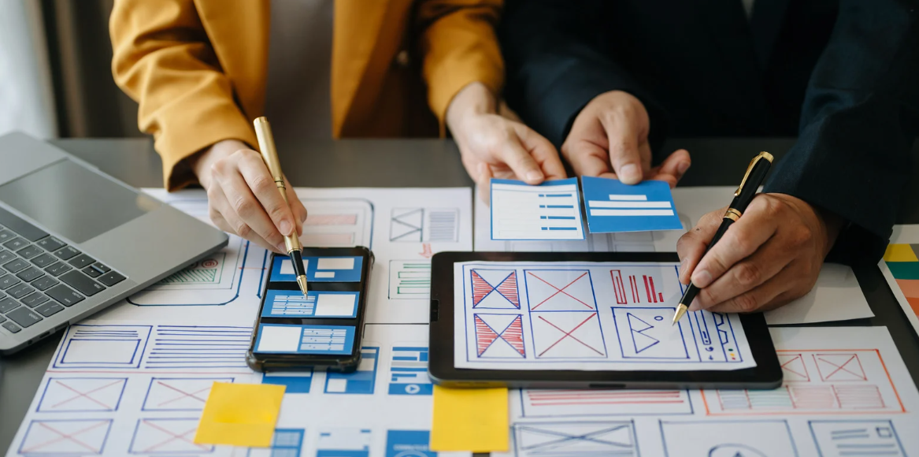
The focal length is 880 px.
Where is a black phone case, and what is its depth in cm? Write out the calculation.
Position in the image: (314, 358)
Edge pixels: (272, 370), (369, 250)
Size in the image = √((369 - 272)² + (370 - 250)²) = 154 px
True size ≈ 10.3 cm
Distance = focal length · true size / size in the image = 880 · 10.3 / 154 = 58.9 cm
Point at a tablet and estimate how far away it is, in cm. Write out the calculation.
Position in the image: (585, 326)
Edge pixels: (431, 307), (773, 348)
Size in the image = √((773 - 431)² + (348 - 307)²) = 344 px
True size ≈ 23.8 cm
Distance = focal length · true size / size in the image = 880 · 23.8 / 344 = 60.9 cm
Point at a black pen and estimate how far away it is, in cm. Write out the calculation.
Position in the image: (731, 216)
Edge pixels: (672, 323), (766, 154)
Size in the image = √((766 - 672)² + (323 - 154)²) = 193 px
True size ≈ 13.6 cm
Distance = focal length · true size / size in the image = 880 · 13.6 / 193 = 62.0 cm
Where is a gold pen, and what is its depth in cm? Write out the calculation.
Position in the image: (279, 182)
Edge pixels: (260, 117), (304, 295)
Size in the image = √((304 - 260)² + (295 - 117)²) = 183 px
True size ≈ 13.9 cm
Distance = focal length · true size / size in the image = 880 · 13.9 / 183 = 66.8 cm
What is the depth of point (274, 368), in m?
0.59
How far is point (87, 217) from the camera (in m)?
0.70
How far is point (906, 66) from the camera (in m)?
0.72
